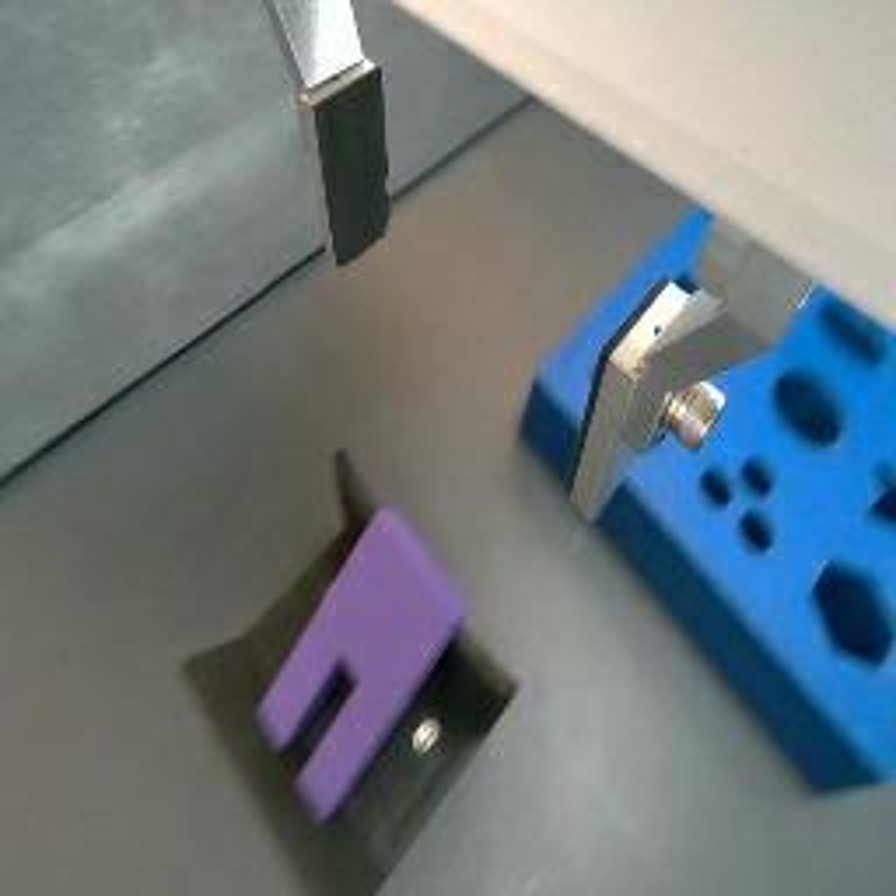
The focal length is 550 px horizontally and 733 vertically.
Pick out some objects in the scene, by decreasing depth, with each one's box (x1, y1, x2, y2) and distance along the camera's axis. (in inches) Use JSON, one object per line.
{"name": "blue block with holes", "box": [522, 210, 896, 791], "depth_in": 11.6}
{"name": "purple plastic block", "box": [256, 508, 469, 822], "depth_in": 9.6}

